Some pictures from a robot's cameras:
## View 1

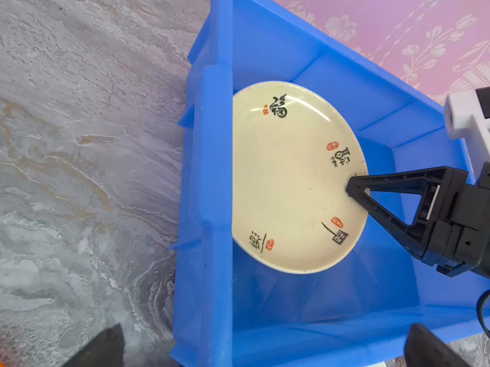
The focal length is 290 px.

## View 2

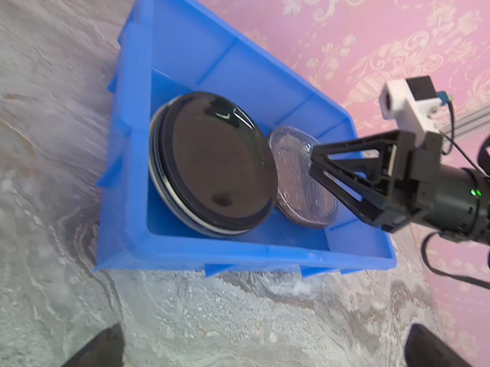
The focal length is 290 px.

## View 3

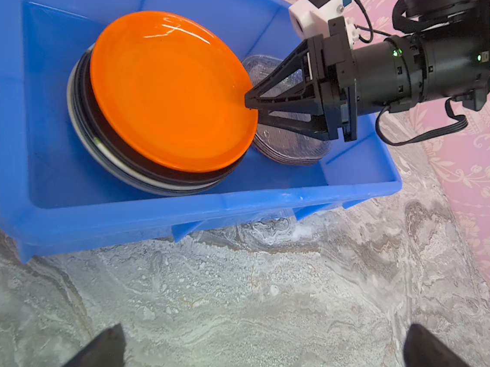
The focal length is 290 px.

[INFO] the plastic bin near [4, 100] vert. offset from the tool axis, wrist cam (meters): 0.056 up
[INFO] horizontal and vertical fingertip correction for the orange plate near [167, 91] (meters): 0.087 left, 0.033 up
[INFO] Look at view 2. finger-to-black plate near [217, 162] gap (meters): 0.231
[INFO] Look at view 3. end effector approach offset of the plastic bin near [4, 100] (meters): 0.073
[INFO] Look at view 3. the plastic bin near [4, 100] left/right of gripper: left
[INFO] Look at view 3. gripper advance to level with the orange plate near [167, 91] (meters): 0.203
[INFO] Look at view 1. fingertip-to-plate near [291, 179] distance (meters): 0.170
